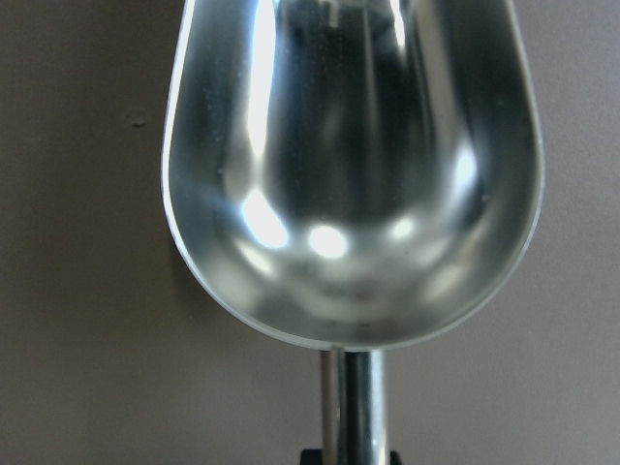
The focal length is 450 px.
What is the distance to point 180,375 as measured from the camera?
0.173m

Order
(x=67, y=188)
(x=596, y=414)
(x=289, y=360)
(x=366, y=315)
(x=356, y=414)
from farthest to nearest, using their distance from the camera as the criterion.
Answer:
(x=596, y=414)
(x=289, y=360)
(x=67, y=188)
(x=366, y=315)
(x=356, y=414)

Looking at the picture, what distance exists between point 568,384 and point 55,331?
215 millimetres

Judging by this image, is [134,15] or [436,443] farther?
[436,443]

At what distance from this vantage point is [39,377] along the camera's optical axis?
0.541 feet

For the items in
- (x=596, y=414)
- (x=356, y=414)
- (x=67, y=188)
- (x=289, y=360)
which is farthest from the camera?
(x=596, y=414)

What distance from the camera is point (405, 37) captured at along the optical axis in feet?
0.465

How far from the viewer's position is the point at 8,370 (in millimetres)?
163

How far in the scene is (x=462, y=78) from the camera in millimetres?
145

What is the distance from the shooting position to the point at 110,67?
14.6 cm

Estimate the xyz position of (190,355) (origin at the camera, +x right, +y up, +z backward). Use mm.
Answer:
(-46, -48, -172)

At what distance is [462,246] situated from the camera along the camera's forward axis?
0.142 metres

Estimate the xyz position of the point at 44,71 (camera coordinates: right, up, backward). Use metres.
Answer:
(-0.086, 0.052, -0.144)

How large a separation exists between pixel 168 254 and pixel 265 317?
0.188ft

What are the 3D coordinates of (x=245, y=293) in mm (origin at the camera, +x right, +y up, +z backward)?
(-19, -18, -128)

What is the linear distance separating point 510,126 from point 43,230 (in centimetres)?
16.3

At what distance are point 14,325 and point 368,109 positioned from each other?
0.145 m

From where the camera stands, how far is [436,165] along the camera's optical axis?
5.69 inches

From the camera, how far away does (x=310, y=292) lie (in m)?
0.134

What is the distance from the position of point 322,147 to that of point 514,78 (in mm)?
71

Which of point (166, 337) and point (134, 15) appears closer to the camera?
point (134, 15)

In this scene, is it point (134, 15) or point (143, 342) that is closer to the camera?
point (134, 15)

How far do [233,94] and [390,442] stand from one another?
0.514 ft
